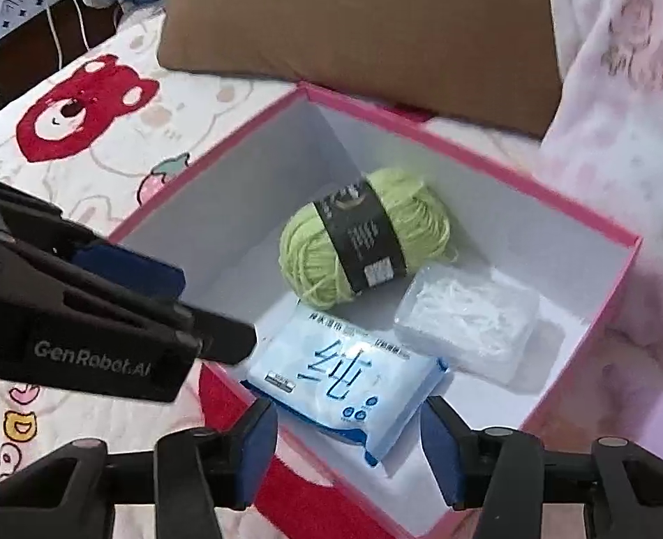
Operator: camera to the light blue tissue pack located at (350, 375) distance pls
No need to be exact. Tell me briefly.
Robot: The light blue tissue pack located at (350, 375) sits about 34 cm away.
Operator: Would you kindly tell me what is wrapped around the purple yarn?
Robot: The yarn is green; it has a black label.
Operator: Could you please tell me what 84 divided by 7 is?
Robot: It is 12.
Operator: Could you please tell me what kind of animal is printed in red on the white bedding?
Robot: The white bedding has a red cartoon bear's face on it.
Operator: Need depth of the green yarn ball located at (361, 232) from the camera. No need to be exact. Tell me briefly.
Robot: Estimated at 35 cm.
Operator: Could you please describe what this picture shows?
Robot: A black gripper is near an open white box with pink edges, which holds green yarn, a blue and white soft pack and a small clear container, all on cartoon-patterned bedding.
